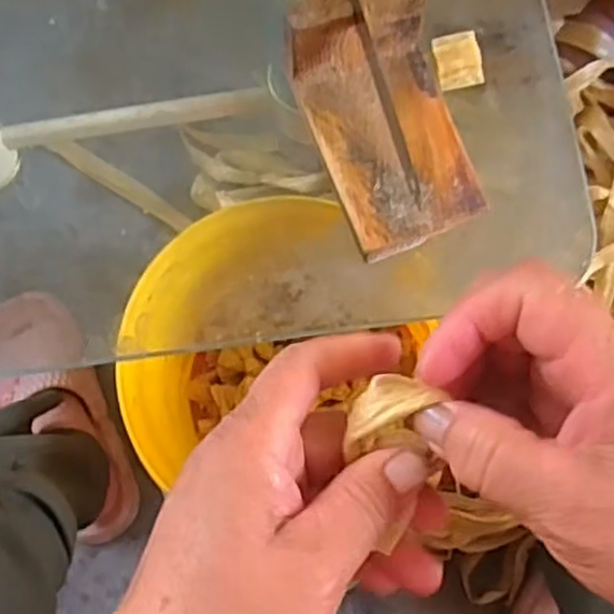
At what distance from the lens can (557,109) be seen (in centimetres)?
38.1

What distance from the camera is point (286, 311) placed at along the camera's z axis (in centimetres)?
36.0

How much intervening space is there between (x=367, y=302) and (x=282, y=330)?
1.62 inches

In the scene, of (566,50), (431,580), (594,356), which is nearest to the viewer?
(594,356)

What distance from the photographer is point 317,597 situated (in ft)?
0.718

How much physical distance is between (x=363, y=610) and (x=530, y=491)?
23.19 inches

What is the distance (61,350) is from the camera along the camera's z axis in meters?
0.773

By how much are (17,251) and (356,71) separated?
567 mm

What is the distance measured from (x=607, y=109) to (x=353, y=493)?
724 mm

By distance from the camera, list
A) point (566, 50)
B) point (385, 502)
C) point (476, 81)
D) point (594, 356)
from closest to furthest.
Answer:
point (594, 356)
point (385, 502)
point (476, 81)
point (566, 50)

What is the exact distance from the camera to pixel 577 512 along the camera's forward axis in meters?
0.208

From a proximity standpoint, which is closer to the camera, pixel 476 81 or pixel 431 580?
pixel 431 580

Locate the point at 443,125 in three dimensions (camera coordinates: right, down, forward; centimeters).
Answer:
(6.3, -8.4, 36.0)

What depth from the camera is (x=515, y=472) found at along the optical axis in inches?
8.59

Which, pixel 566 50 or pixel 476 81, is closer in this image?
pixel 476 81

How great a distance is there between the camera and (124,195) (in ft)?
2.764

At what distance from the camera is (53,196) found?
32.88 inches

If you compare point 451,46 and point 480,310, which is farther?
point 451,46

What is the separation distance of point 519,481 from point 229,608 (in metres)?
0.088

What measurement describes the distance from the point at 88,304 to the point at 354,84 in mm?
542

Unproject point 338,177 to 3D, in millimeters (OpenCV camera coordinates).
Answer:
(14, -59, 355)

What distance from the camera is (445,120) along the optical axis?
36.0cm

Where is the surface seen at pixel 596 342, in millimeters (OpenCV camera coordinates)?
(79, 10, 212)
